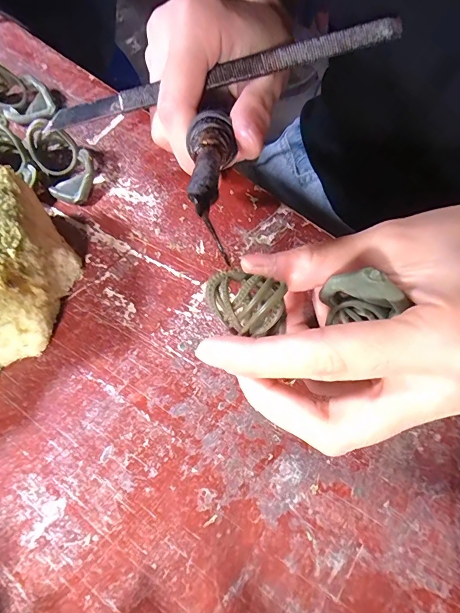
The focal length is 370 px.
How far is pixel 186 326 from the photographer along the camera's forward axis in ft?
0.577

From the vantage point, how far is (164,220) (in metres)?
0.199

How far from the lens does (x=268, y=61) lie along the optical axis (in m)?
0.167

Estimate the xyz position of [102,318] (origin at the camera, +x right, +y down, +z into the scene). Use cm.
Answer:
(-6.1, 0.6, 17.9)

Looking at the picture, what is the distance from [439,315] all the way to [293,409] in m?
0.056

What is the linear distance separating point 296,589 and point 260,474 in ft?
0.131

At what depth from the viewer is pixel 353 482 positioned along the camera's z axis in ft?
0.484

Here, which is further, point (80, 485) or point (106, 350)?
point (106, 350)

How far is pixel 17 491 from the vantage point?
149 mm

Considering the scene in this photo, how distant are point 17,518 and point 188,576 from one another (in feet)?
0.230

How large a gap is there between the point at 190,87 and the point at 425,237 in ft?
0.373

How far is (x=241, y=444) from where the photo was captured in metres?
0.155

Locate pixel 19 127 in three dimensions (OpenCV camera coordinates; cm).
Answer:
(-12.9, -11.0, 22.7)

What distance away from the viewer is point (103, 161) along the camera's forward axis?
0.217m

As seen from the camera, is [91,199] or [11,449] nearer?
[11,449]

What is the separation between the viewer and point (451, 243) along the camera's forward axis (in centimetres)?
12.4

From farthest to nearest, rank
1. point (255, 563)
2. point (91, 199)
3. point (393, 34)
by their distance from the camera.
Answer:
1. point (91, 199)
2. point (393, 34)
3. point (255, 563)

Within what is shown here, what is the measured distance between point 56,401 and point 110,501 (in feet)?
0.158

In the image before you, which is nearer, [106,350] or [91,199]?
[106,350]

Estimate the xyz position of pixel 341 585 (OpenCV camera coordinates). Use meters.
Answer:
(0.040, 0.101, 0.135)

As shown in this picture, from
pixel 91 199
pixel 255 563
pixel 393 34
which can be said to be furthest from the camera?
pixel 91 199

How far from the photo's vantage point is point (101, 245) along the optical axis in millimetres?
195

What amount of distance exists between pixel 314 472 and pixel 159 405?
7.0 cm
